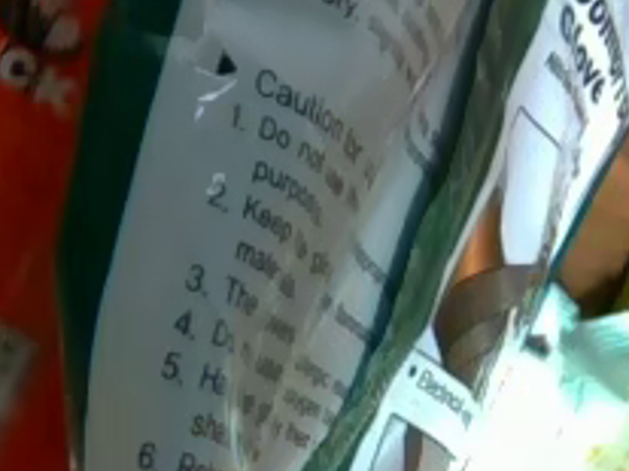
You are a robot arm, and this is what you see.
What's the range from the camera to pixel x=10, y=177 in metres? Just the number. 0.15
How far into the scene is pixel x=603, y=423, counting from the camera in metres? Just the number. 0.22
how far is it pixel x=10, y=177 to pixel x=575, y=390
[metres] Just the number. 0.13
How much distance separates the camera from pixel x=581, y=332 in metres? Just the number. 0.23
Give me the range from the camera to pixel x=575, y=390. [metres] Just the number. 0.22
Please compute the straight-line distance between pixel x=603, y=423 and pixel x=581, y=332. [metres] Just the number. 0.02
